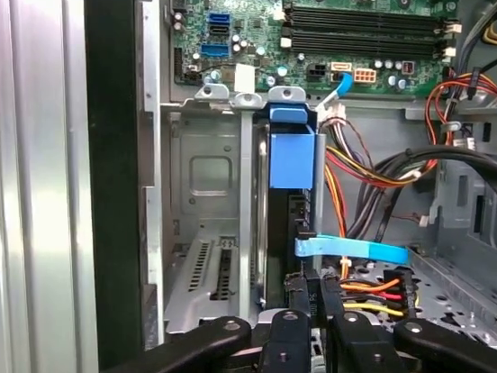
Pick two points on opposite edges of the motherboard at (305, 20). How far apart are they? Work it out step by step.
True span ≈ 23.9 cm
Edges: (171, 20), (455, 20)
Apparent span = 455 − 171 = 284 px
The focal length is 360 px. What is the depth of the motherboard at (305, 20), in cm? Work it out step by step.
Distance = focal length × true span ÷ apparent span = 360 × 23.9 ÷ 284 = 30.3 cm
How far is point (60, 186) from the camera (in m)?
0.307
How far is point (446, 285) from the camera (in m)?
0.271
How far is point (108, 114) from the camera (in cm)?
14.2
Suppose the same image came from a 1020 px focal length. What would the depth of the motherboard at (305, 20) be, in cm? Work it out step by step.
Distance = focal length × true span ÷ apparent span = 1020 × 23.9 ÷ 284 = 85.8 cm
